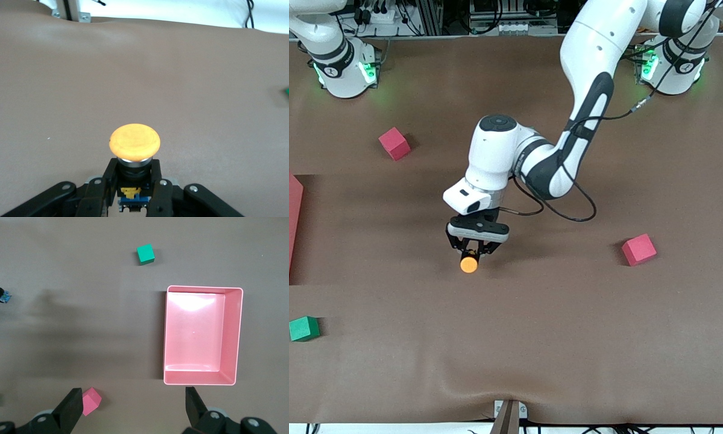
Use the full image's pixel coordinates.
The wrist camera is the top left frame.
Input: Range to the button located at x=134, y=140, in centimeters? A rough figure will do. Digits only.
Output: 12
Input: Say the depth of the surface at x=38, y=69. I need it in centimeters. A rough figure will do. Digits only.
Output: 31
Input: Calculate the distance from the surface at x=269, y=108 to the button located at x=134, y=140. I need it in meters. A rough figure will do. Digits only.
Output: 0.38
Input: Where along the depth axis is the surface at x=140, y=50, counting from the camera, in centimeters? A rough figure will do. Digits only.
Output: 38
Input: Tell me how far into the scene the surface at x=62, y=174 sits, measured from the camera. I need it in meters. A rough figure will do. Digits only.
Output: 0.25
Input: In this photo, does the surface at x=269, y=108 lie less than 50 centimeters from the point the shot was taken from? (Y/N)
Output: Y.
